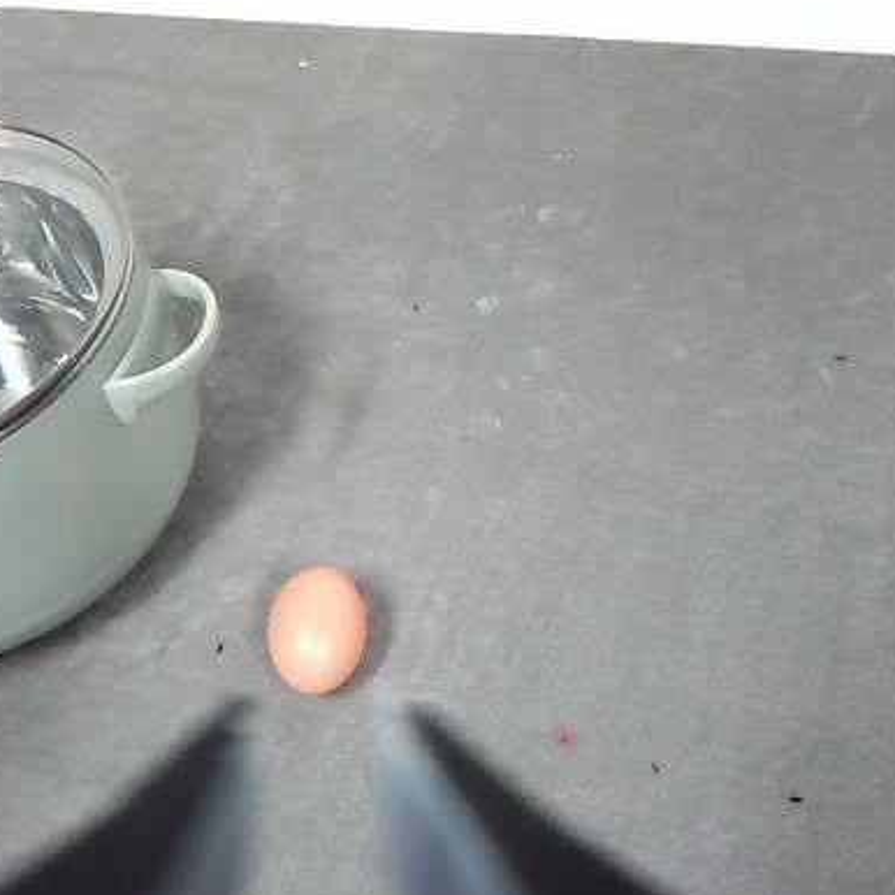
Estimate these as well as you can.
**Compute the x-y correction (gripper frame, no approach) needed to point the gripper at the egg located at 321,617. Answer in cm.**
left 0.6 cm, down 12.5 cm

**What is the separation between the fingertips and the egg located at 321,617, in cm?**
30.3 cm

